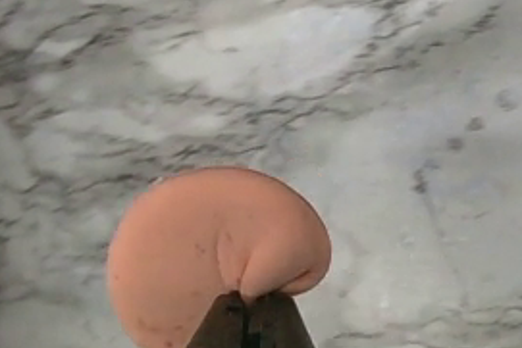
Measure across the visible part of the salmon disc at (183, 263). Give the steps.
Real size ≈ 4.6 cm
Edges: (109, 303), (303, 199)
Size in the image = √((303 − 109)² + (303 − 199)²) = 220 px
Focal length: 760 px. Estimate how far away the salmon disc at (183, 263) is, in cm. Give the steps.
Distance from the camera = focal length × real size ÷ size in the image = 760 × 4.6 ÷ 220 = 15.9 cm
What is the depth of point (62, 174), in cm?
27.4
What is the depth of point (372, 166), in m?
0.230
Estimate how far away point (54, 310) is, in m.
0.290
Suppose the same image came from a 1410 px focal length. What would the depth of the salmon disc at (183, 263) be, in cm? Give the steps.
Distance from the camera = focal length × real size ÷ size in the image = 1410 × 4.6 ÷ 220 = 29.5 cm
